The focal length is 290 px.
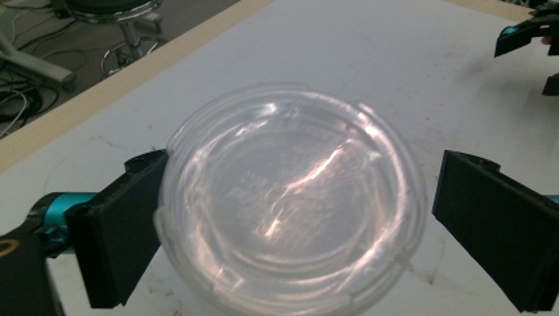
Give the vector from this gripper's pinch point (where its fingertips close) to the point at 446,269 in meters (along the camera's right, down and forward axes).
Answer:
(0.121, 0.080, 0.109)

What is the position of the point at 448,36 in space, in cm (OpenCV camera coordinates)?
(25.7, -18.6, 43.2)

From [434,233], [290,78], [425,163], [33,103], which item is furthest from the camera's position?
[33,103]

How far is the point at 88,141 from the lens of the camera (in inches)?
11.52

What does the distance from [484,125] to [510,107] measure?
57 mm

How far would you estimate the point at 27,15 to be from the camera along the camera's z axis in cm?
163.8

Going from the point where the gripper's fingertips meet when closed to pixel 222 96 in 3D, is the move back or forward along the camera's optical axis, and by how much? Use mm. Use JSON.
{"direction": "forward", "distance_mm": 224}

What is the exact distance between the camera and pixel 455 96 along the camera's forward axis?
0.348 m

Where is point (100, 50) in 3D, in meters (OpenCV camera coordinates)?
(-0.916, -0.551, 1.454)

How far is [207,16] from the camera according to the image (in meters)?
1.672

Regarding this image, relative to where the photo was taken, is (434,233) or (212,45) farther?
(212,45)

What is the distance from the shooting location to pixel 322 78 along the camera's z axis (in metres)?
0.363

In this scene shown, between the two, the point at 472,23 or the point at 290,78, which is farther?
the point at 472,23

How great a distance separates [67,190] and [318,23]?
1.302 ft

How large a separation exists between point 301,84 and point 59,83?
131.8 cm

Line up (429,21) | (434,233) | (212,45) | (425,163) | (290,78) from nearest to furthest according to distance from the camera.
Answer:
(434,233)
(425,163)
(290,78)
(212,45)
(429,21)

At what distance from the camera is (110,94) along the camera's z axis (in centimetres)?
36.6

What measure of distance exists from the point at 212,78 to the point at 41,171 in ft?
0.664

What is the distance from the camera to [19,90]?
1.243m

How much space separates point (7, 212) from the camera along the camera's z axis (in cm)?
24.4

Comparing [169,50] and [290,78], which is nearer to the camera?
[290,78]

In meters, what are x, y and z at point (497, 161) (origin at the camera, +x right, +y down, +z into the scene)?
(0.222, 0.003, 0.289)

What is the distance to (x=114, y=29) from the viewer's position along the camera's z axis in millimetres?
1577

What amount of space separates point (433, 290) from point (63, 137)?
36.9 centimetres

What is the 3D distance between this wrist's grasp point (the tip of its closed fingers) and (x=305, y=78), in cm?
27.2

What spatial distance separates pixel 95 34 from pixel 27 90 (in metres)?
0.489

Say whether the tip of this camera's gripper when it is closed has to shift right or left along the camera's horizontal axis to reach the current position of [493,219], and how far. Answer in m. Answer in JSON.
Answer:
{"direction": "right", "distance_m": 0.048}
